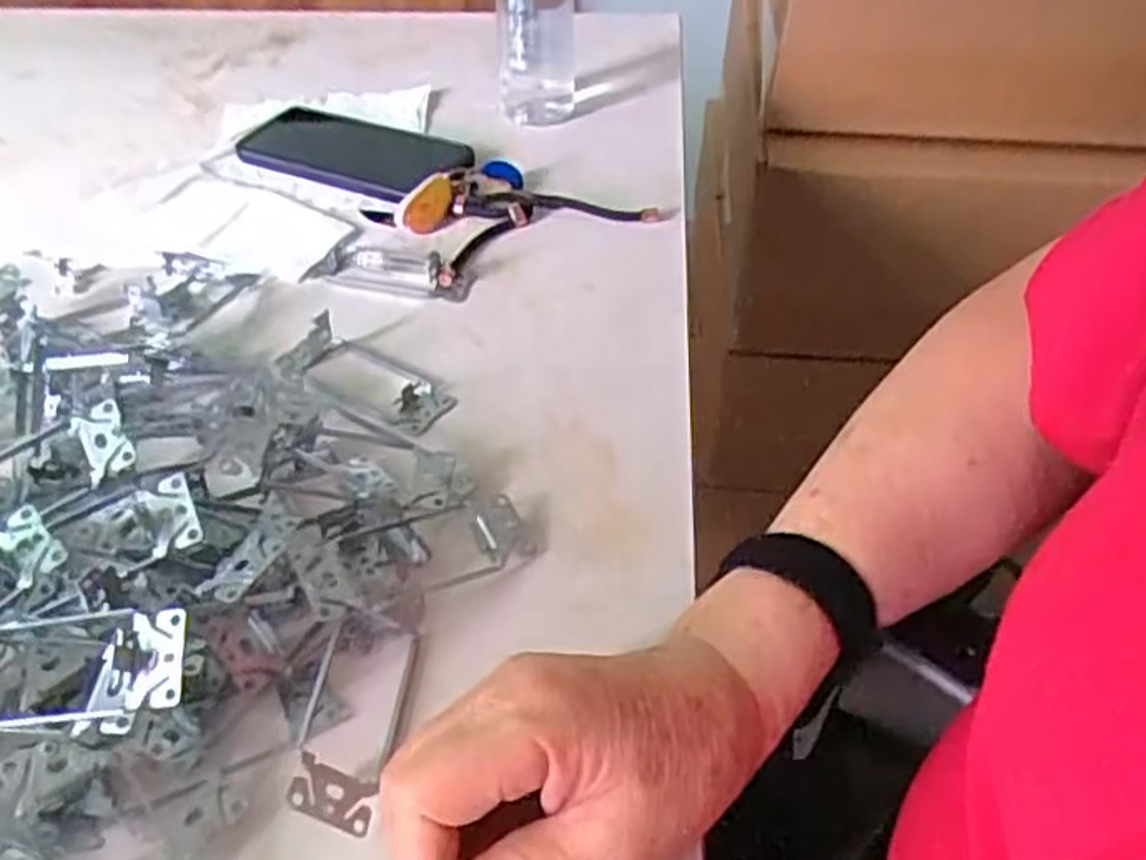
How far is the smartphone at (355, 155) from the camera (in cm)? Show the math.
Edges: (256, 126), (458, 171)
Real span across the view ≈ 15.1 cm
Span in the image = √((458 − 256)² + (171 − 126)²) = 207 px
Focal length ≈ 920 px
Depth = focal length × real span ÷ span in the image = 920 × 15.1 ÷ 207 = 67.1 cm
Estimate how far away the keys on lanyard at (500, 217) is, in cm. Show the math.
Edges: (361, 209), (671, 213)
Real span across the view ≈ 20.6 cm
Span in the image = √((671 − 361)² + (213 − 209)²) = 310 px
Depth = focal length × real span ÷ span in the image = 920 × 20.6 ÷ 310 = 61.1 cm
